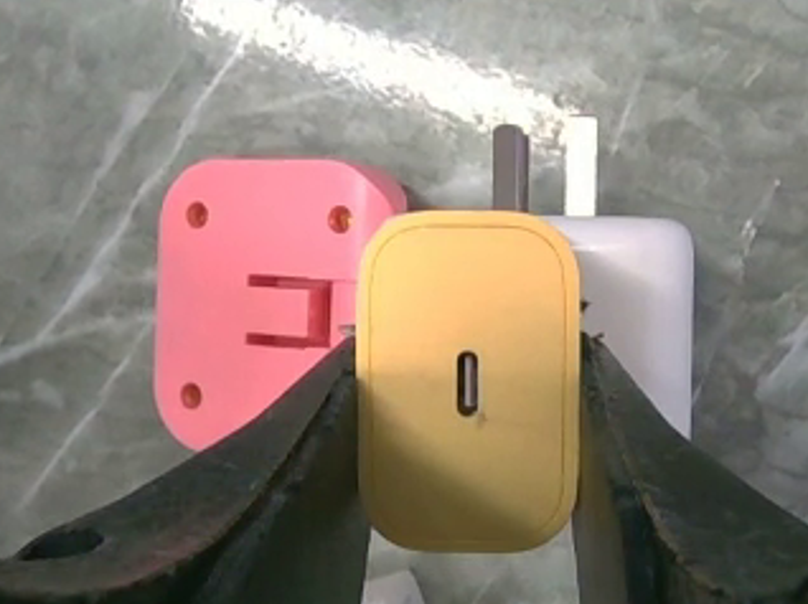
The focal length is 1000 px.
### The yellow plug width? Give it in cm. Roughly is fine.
3 cm

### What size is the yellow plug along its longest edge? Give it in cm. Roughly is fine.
4 cm

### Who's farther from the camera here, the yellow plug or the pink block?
the pink block

